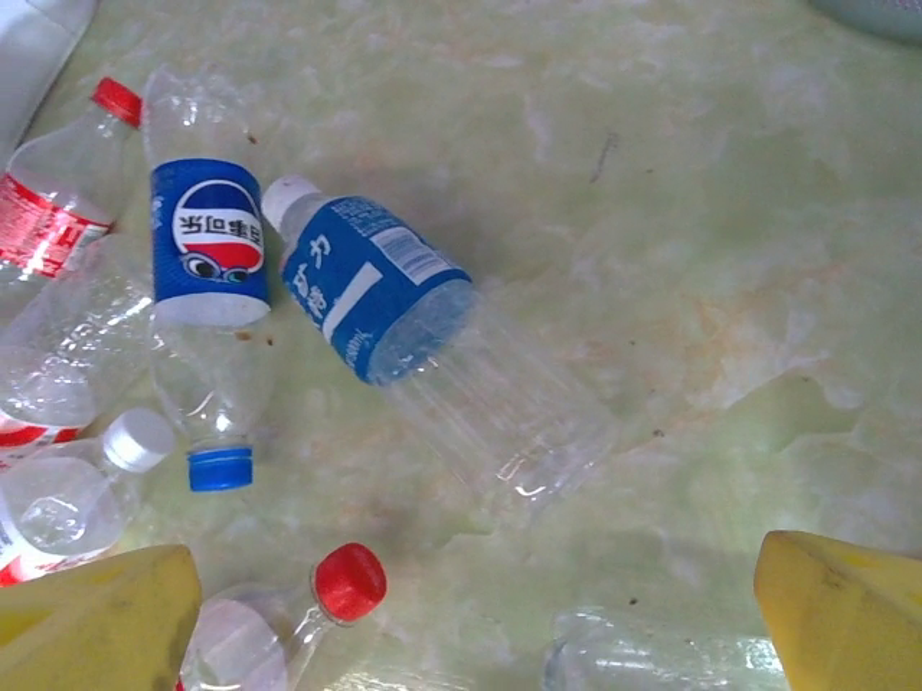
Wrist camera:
Operator: Tell me the x, y, z offset in centimeters from the gripper's fingertips to the red label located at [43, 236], along camera axes x forward, y left, z up.
Robot: (25.3, 26.4, 10.5)
Operator: Report the 3D vector pointing from the gripper's fingertips to the red-capped bottle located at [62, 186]. Axes: x forward, y left, z up. Units: centimeters.
Robot: (26.1, 25.9, 13.9)
